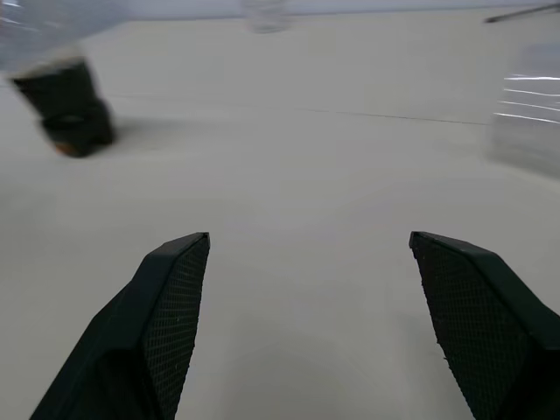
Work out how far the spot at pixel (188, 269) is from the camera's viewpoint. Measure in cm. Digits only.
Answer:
8.2
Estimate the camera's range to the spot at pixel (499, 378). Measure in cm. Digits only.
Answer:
6.4
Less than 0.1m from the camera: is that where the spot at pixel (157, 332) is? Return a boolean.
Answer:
true
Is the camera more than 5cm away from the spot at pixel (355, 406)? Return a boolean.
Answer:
true
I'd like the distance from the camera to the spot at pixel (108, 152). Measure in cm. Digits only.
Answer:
30.7
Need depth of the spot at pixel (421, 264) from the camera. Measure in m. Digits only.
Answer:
0.096
